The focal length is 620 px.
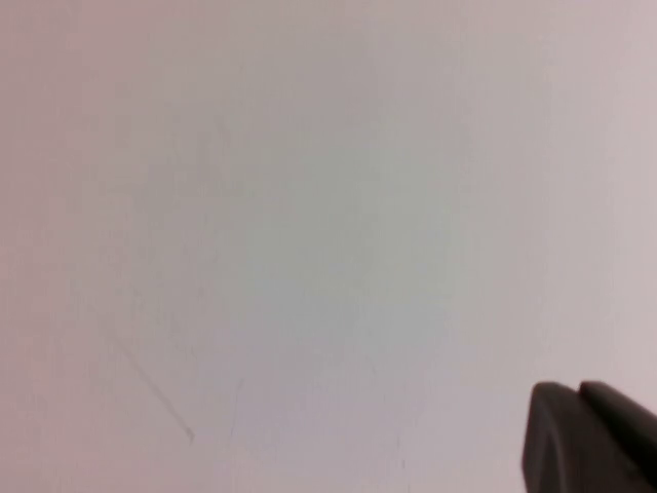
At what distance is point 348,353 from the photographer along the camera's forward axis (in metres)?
0.327

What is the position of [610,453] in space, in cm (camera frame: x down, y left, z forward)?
(2.7, -3.9, 8.5)

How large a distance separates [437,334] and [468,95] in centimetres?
12.4

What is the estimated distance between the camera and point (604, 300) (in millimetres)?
328

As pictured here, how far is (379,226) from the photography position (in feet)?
1.051

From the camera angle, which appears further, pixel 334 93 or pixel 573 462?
pixel 334 93

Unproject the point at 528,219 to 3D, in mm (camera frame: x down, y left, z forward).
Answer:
(-18, -107, 322)

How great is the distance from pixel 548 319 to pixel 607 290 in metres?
0.034

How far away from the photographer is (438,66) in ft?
1.025

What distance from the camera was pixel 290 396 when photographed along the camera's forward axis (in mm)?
329

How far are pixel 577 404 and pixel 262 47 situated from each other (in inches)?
9.97

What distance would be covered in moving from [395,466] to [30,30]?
290mm

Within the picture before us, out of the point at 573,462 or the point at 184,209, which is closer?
the point at 573,462

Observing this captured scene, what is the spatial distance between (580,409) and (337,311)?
229mm

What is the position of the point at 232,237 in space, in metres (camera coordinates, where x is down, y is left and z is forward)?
(-0.009, 0.045, 0.319)

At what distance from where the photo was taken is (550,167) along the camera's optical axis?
0.319 metres

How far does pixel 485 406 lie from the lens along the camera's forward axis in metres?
0.333

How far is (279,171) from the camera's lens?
1.036ft

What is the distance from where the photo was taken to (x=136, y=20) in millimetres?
306

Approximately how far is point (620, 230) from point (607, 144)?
0.045m
